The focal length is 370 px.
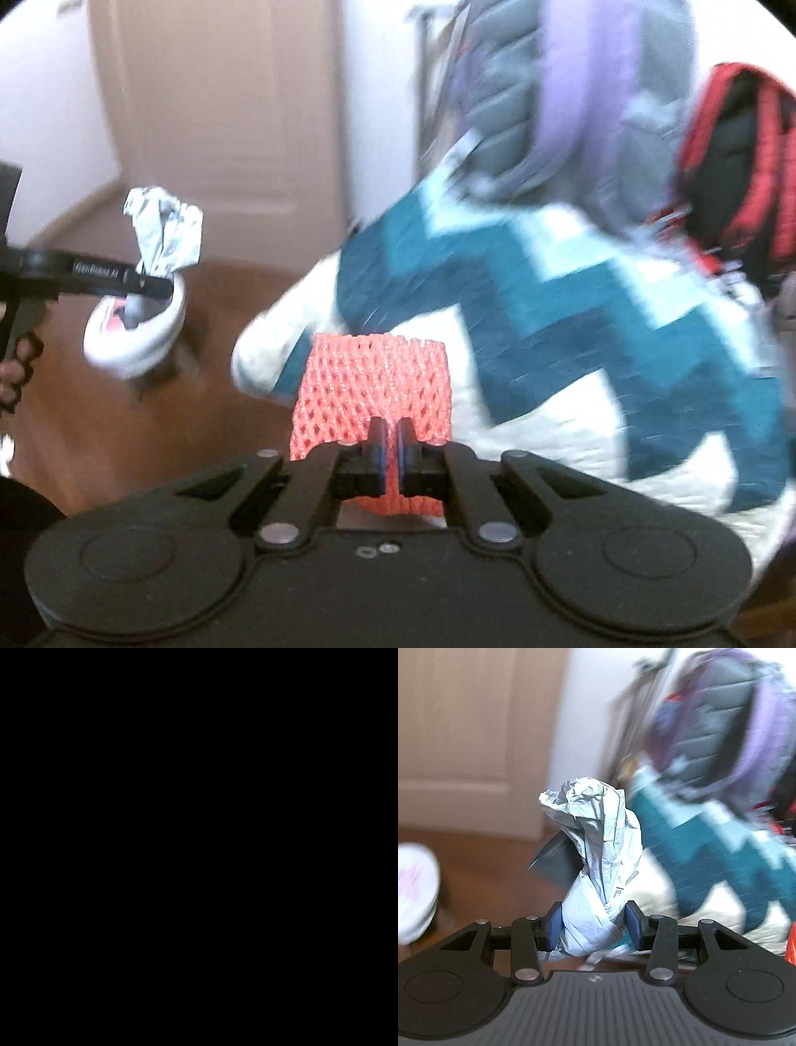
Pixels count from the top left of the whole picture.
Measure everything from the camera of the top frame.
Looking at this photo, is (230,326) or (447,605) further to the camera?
(230,326)

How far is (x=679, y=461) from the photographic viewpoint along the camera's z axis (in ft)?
0.78

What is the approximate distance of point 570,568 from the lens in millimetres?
44

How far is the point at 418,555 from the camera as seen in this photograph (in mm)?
52

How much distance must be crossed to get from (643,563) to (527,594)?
21mm

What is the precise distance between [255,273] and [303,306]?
710 mm

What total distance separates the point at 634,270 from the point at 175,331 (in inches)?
32.03

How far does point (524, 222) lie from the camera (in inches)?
17.83

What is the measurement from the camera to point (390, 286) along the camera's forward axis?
0.36 metres

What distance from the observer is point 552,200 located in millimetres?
480

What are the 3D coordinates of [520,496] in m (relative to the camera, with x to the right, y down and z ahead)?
(0.028, 0.035, 0.074)

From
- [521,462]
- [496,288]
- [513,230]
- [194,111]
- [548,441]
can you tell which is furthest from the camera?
[194,111]

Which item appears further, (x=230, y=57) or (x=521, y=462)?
(x=230, y=57)

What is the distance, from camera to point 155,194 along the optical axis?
9.39 inches

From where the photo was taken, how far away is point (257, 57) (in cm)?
54.8

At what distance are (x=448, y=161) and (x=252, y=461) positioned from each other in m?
0.56

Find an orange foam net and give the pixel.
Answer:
(374, 384)

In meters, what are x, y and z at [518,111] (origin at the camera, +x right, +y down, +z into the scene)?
(0.163, -0.294, 0.394)
